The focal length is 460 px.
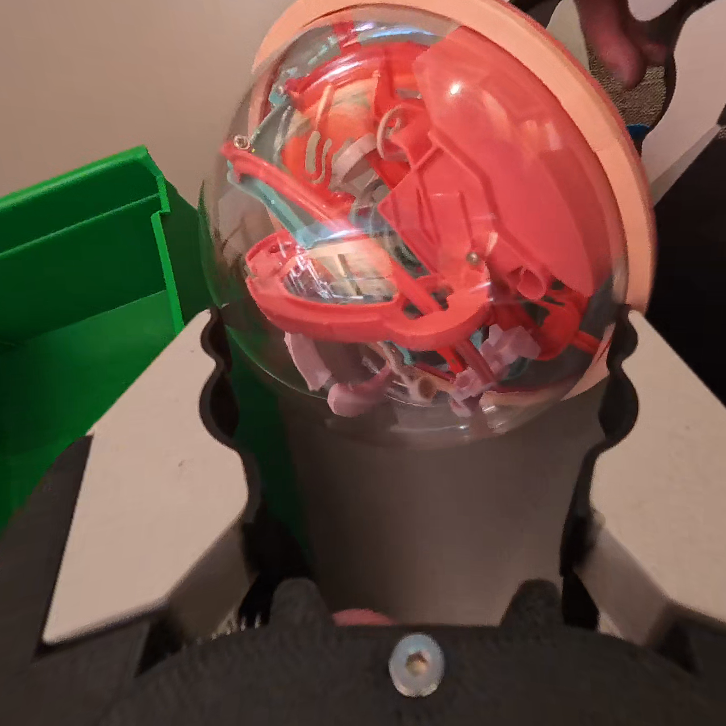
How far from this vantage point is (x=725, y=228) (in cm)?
30.6

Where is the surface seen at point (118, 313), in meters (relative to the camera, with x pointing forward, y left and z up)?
(0.332, 0.160, 0.035)

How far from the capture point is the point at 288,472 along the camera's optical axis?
0.271 m

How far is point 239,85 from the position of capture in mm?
340

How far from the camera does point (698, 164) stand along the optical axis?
0.335 metres

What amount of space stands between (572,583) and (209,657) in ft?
0.747

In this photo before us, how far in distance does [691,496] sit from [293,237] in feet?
0.345

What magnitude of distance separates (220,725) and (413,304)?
8.7 cm

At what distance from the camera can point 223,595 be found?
7.2cm

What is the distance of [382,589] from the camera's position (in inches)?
10.06

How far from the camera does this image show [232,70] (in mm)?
343

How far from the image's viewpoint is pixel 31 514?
3.06 inches

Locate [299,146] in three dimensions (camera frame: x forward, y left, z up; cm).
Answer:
(12.4, 1.6, 5.9)

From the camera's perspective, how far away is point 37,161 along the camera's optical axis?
37.8 centimetres

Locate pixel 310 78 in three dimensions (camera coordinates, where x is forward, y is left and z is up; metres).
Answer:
(0.124, 0.013, 0.077)

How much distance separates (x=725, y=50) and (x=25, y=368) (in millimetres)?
422
